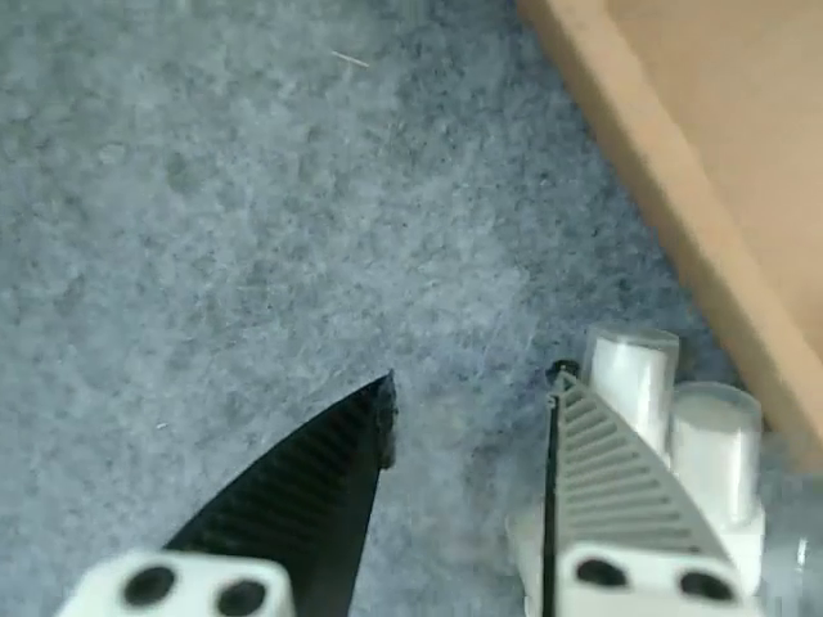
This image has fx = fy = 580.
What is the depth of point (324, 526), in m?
0.092
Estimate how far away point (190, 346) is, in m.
0.138
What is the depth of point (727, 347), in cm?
11.6
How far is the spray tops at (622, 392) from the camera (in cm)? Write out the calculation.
Physical size ≈ 1.5 cm
Endpoints: (594, 390), (672, 397)
Size in the image = sqrt((672 - 594)^2 + (397 - 390)^2) = 78 px
Depth = focal length * physical size / size in the image = 580 * 1.5 / 78 = 11.2 cm
